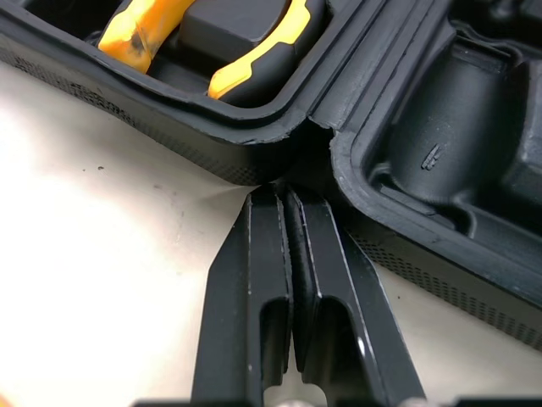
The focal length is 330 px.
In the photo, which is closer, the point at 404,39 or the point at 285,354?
the point at 285,354

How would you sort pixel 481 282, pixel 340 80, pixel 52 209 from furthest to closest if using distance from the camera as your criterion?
pixel 52 209
pixel 340 80
pixel 481 282

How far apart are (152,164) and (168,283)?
0.131 feet

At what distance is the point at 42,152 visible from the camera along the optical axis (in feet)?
0.362

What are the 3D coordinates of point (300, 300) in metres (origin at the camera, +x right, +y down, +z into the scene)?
(0.005, 0.018, 0.061)

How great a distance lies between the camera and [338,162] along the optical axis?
0.071 metres

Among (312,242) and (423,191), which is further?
(423,191)

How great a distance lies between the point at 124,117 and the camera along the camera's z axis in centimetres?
9.6

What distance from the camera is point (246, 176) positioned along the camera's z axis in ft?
0.288

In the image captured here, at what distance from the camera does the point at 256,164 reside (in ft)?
0.260

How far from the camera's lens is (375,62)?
8.5 cm

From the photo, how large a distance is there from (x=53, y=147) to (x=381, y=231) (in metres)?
0.107

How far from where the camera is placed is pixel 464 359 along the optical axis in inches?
3.27

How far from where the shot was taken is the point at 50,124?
115 millimetres

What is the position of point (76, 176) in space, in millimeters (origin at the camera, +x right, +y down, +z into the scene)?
(-62, -8, 107)

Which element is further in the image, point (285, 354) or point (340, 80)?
point (340, 80)

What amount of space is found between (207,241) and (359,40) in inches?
2.71

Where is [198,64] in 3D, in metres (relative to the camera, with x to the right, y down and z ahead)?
(-0.023, -0.044, 0.105)

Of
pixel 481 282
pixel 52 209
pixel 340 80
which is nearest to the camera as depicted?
pixel 481 282

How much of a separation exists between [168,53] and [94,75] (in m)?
0.034

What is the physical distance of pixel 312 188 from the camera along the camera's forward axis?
8.1cm

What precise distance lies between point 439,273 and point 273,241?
0.036 m

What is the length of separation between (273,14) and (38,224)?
0.094 meters
